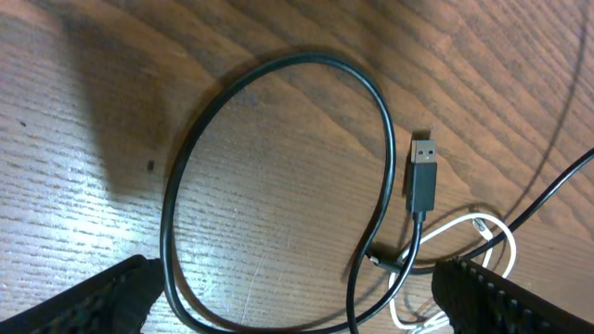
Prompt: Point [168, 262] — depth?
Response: 0.137 m

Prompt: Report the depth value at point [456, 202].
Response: 0.193 m

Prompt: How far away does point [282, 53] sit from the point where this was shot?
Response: 0.126 m

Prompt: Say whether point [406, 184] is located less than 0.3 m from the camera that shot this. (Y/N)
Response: Y

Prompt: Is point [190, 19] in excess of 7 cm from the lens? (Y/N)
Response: Y

